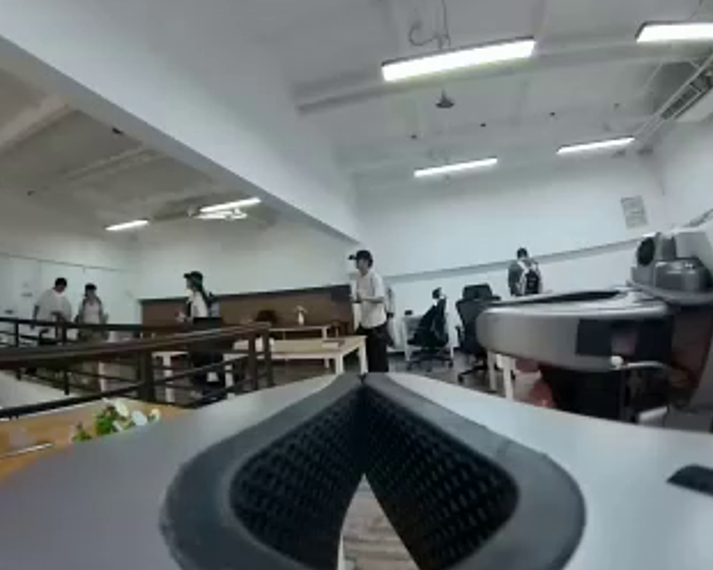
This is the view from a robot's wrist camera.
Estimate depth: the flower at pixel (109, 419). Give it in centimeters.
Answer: Around 74.0 centimeters
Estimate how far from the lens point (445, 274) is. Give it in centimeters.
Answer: Around 603.8 centimeters
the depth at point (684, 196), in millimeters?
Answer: Around 4538 millimeters
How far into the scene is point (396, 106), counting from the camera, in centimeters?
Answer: Around 403.7 centimeters
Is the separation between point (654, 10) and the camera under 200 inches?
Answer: Yes
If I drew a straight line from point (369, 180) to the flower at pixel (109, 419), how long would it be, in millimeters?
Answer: Around 6018 millimeters
